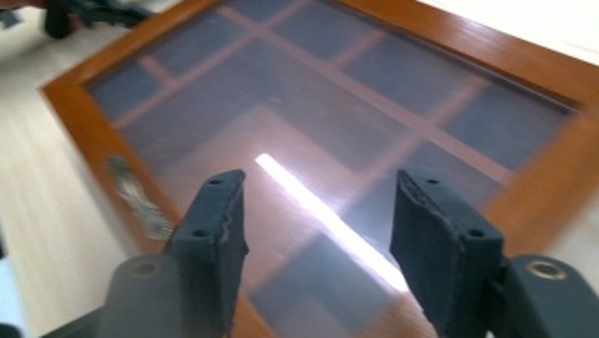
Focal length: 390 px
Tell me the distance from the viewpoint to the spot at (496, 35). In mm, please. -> 227mm
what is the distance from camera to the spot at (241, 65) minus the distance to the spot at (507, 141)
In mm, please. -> 65mm
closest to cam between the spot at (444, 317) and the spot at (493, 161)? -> the spot at (444, 317)
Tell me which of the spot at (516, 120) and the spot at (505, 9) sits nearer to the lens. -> the spot at (516, 120)
